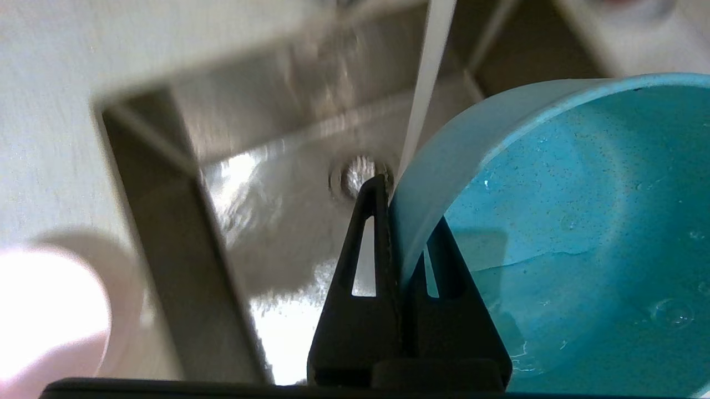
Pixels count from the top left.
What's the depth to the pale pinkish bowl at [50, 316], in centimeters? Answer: Around 30.0 centimeters
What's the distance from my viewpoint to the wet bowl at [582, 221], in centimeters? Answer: Around 15.4 centimeters
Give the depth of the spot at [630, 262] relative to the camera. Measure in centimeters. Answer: Around 15.0 centimeters
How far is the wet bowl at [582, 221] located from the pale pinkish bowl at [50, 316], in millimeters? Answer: Around 393 millimeters
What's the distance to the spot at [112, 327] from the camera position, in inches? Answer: Around 11.8 inches
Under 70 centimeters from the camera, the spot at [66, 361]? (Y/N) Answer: Y
